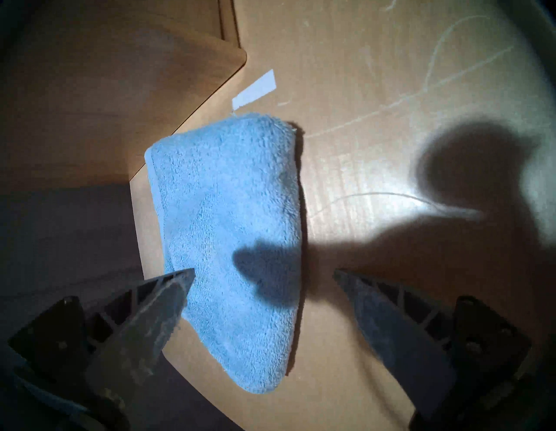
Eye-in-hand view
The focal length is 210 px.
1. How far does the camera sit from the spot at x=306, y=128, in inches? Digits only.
4.7
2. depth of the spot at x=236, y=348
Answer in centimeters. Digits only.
14.6
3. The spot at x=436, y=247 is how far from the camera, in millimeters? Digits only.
85
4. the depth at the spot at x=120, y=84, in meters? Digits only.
0.129
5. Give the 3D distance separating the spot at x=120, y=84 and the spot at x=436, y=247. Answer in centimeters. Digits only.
21.6
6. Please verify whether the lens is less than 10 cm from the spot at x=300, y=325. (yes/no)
No.
